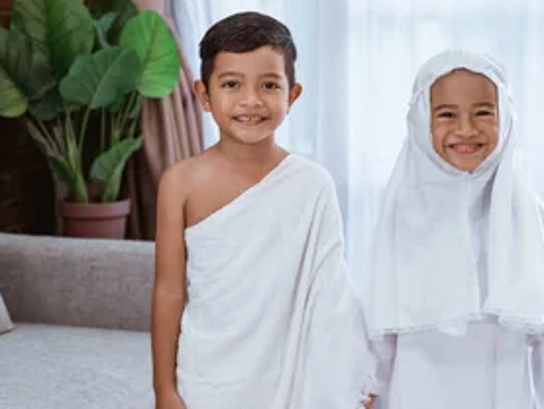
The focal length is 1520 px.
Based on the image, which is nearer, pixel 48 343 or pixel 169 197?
pixel 169 197

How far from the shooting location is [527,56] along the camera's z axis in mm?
4087

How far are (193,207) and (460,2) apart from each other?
1872 millimetres

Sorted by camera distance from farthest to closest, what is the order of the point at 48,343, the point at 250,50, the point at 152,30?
the point at 152,30 > the point at 48,343 > the point at 250,50

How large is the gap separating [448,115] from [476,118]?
4 centimetres

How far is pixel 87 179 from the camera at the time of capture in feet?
14.6

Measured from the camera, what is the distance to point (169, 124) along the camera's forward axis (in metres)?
4.43

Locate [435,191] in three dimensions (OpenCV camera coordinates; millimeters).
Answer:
(263, -21, 2479)

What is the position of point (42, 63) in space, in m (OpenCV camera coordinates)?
(-0.62, -0.38, 4.07)

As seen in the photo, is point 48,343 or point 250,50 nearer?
point 250,50

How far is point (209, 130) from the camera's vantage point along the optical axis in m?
4.59

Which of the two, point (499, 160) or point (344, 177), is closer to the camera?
point (499, 160)

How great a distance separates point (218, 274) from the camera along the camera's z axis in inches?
97.1

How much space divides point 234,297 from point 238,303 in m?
0.01

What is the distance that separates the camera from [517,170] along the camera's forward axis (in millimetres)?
2481

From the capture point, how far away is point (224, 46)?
2.44m

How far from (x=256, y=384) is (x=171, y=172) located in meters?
0.37

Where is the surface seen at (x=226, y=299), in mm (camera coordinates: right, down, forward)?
(-73, 154, 2468)

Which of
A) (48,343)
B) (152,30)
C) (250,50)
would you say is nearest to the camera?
(250,50)

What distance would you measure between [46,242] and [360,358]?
1483 mm

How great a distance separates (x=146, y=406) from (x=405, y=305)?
0.97 metres

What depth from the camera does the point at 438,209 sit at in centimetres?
248

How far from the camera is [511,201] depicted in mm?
2433
